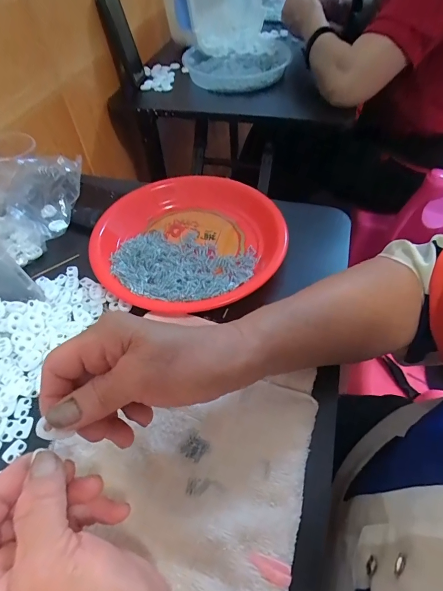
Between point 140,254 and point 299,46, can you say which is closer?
point 140,254

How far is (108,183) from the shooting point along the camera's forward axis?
52.7cm

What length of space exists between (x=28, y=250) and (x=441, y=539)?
1.516 ft

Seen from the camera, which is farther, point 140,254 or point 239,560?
point 140,254

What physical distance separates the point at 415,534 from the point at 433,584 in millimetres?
26

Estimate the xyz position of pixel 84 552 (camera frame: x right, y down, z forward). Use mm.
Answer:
(-63, 118, 159)

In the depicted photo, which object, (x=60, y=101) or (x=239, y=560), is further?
(x=60, y=101)

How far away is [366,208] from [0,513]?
0.92m

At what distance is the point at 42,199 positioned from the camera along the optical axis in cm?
42.7

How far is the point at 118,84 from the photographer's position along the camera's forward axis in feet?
2.36

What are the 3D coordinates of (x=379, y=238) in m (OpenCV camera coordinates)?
(0.405, -0.146, 0.887)

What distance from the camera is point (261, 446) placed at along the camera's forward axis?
272 millimetres

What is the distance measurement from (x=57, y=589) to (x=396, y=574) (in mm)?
195

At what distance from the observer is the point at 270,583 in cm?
21.8

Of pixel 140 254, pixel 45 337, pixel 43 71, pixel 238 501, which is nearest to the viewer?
pixel 238 501

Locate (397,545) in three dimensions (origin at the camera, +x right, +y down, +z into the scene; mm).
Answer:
(114, 162, 223)

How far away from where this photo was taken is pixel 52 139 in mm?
603

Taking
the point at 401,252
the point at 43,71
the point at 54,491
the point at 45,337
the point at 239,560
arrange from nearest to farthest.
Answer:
the point at 54,491
the point at 239,560
the point at 401,252
the point at 45,337
the point at 43,71

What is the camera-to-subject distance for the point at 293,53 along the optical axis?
68.3cm

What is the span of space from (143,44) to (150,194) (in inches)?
28.14

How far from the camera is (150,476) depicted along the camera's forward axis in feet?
0.86

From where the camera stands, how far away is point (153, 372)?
0.20m
